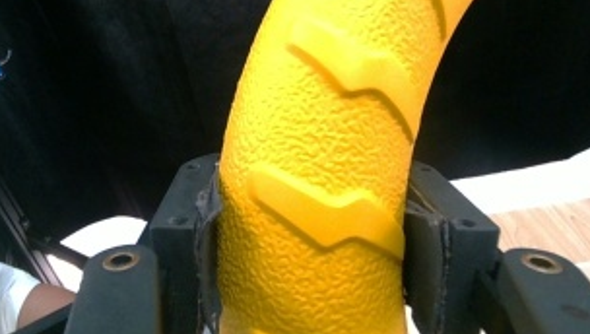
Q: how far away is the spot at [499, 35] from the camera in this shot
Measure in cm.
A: 118.3 cm.
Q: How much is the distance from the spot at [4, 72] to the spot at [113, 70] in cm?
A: 31.0 cm.
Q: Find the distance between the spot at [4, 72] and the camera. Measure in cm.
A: 111.6 cm.
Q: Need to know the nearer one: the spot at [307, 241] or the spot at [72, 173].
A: The spot at [307, 241].
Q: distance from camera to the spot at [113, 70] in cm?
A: 112.3 cm.
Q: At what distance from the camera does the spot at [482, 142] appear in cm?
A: 134.2 cm.
